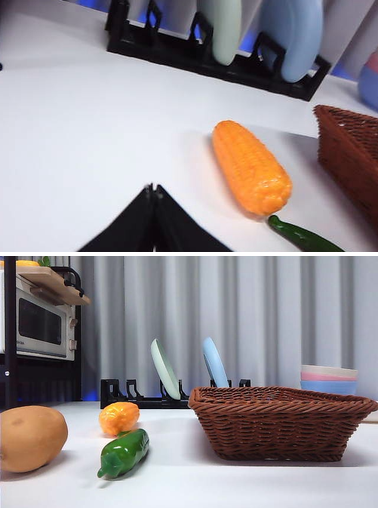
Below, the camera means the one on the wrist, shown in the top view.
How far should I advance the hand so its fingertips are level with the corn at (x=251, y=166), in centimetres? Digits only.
16.6
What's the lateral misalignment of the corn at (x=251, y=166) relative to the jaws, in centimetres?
8.9 right
